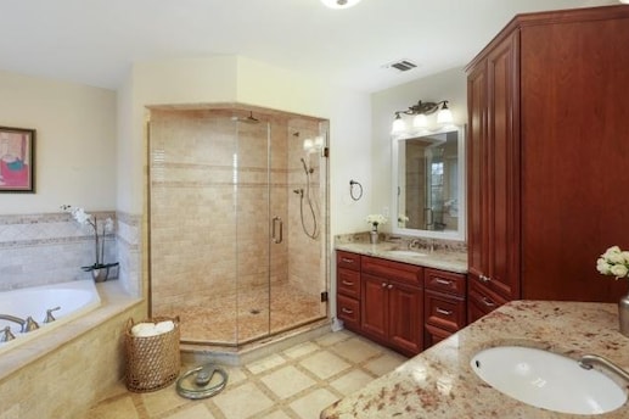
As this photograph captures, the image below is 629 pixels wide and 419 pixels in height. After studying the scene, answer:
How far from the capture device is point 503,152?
1736 millimetres

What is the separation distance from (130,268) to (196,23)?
2.05 meters

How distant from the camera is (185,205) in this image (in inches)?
133

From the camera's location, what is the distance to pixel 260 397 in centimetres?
218

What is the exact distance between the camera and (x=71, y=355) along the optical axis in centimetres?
187

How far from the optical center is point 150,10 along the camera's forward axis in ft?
5.69

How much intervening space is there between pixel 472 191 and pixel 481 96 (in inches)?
23.9

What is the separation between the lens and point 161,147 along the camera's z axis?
302cm

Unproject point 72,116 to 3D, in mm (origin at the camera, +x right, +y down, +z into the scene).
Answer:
(-2463, -946, 2867)

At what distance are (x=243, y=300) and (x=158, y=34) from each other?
2.84 m

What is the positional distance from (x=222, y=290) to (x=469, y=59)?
3.47 metres

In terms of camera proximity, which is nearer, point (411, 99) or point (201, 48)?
point (201, 48)

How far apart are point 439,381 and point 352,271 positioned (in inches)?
86.4

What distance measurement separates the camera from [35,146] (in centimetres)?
269

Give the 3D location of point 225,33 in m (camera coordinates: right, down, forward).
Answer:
(-0.63, -1.24, 2.05)

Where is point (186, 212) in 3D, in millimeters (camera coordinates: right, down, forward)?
(-1476, 27, 3410)

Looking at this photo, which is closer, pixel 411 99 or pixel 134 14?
pixel 134 14

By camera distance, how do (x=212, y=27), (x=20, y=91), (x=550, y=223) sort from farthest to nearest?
(x=20, y=91) → (x=212, y=27) → (x=550, y=223)

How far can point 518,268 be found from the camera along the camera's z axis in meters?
1.66

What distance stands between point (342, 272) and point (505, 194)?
1765 mm

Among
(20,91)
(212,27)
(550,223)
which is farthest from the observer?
(20,91)

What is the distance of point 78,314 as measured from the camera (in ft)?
7.04

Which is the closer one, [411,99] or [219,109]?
[219,109]
